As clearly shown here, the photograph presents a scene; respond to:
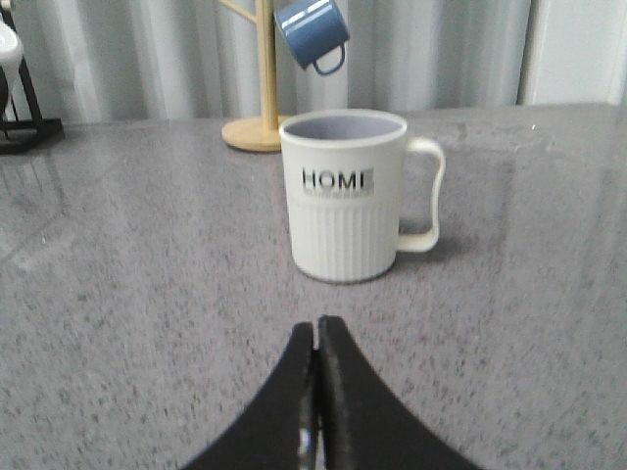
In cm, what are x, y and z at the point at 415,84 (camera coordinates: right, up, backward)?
(17.1, 22.6, -78.6)

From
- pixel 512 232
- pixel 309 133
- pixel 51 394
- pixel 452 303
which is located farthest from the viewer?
pixel 512 232

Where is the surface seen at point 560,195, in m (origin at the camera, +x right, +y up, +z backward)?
(0.232, 0.026, -0.452)

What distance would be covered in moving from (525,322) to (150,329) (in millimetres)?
224

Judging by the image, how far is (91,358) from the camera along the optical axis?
27.2cm

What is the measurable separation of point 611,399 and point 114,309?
0.931 feet

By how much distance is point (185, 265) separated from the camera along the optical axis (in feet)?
1.176

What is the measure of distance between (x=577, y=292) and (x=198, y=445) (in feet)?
0.814

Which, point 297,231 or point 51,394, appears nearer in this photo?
point 51,394

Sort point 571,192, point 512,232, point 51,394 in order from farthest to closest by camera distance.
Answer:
1. point 571,192
2. point 512,232
3. point 51,394

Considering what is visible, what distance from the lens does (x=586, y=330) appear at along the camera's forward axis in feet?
0.919

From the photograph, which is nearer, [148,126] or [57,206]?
[57,206]

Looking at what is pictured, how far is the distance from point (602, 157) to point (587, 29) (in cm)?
27.3

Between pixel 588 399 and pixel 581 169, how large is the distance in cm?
34.1

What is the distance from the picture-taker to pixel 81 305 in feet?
1.041

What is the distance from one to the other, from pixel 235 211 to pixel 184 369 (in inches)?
8.00

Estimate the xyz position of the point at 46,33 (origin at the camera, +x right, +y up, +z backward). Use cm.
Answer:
(-39.6, 28.5, -72.9)

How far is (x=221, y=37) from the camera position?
739 mm

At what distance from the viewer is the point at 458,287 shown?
12.69 inches

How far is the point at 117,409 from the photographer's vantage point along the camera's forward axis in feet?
0.783

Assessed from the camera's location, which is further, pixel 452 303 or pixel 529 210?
pixel 529 210

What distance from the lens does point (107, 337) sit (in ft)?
0.944

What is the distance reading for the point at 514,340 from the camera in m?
0.274
